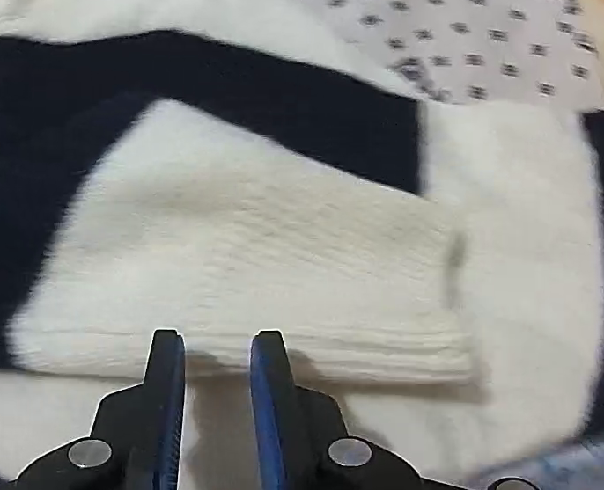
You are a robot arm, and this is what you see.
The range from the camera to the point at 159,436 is 8.4cm.
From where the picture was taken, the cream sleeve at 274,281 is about 15.5cm away.
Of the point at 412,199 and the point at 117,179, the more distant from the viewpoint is the point at 412,199.
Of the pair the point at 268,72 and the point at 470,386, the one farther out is the point at 268,72.
